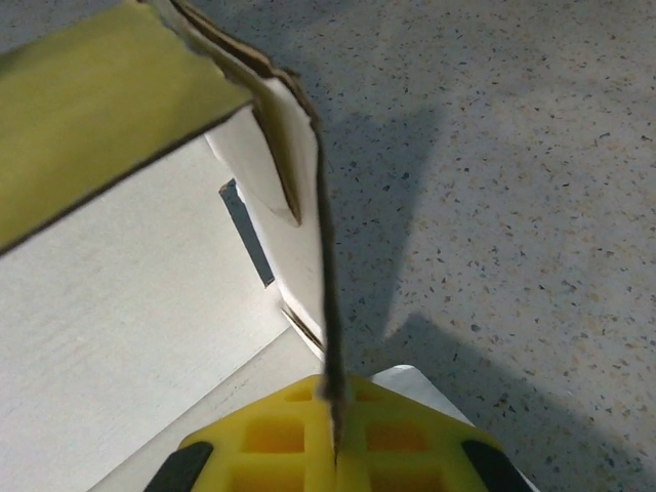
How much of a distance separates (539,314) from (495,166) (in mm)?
76

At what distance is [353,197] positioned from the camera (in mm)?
193

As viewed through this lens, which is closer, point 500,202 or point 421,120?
point 500,202

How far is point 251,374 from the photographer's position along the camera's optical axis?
0.510 feet

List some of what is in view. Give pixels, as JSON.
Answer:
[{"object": "grey-white panel", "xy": [114, 319]}]

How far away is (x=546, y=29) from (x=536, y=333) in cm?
19.7

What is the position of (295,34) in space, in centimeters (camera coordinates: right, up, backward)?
(-2.2, 14.1, -26.0)

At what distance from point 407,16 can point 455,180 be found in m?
0.14

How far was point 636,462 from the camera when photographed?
13.2 cm

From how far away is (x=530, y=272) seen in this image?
0.17 meters

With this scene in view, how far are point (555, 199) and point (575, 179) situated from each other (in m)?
0.02

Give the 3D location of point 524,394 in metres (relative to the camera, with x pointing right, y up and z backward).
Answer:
(0.071, -0.052, -0.145)

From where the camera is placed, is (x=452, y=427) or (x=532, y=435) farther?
(x=532, y=435)

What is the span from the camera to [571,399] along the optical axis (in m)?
0.14

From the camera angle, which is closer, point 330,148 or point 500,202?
point 500,202

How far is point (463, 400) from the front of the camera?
14.5 centimetres

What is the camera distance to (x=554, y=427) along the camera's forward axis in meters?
0.14

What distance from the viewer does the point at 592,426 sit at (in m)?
0.14
